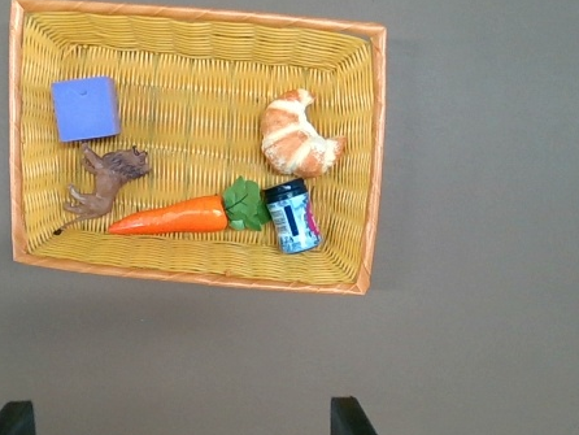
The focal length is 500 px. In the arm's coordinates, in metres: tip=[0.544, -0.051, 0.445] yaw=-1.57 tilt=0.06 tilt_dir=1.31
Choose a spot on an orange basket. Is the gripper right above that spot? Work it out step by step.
Orange basket: at (371, 169)
Where the gripper would land: (228, 237)
Error right in the picture ≈ 0.155 m
Error up in the picture ≈ 0.077 m
Picture right, in the arm's axes = (cos(yaw), sin(yaw)) = (cos(-1.57), sin(-1.57)) = (0.001, -1.000)
Picture up, in the arm's axes = (-sin(yaw), cos(yaw)) = (1.000, 0.001)
Move = error right * picture right + error up * picture up = 0.155 * (0.001, -1.000) + 0.077 * (1.000, 0.001) = (0.077, -0.155) m
Target = tip + move = (0.544, -0.051) + (0.077, -0.155) = (0.621, -0.206) m
Distance to move = sqrt(0.077^2 + (-0.155)^2) = 0.173 m
Lined up (within 0.02 m)? 0.173 >= 0.02, so no
